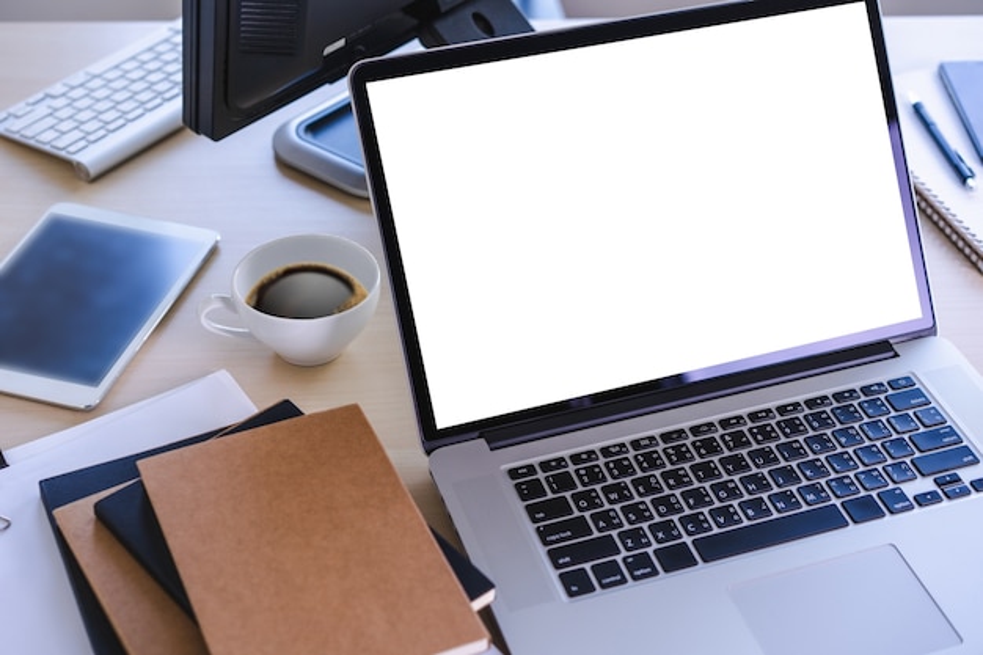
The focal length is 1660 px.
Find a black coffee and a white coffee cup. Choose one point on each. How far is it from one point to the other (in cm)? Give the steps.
Black coffee: at (306, 291), depth: about 112.9 cm
White coffee cup: at (292, 327), depth: about 109.3 cm
Gap across the image: about 2.5 cm
Depth gap = 112.9 - 109.3 = 3.6 cm
Total distance = sqrt(gap across the image^2 + depth gap^2) = sqrt(2.5^2 + 3.6^2) = 4.4 cm
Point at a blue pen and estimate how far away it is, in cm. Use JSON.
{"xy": [944, 145], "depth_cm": 132.6}
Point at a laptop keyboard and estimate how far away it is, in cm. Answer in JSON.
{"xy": [743, 486], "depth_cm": 103.1}
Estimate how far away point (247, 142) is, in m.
1.348
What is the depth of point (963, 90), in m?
1.396
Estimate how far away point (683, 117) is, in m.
1.082
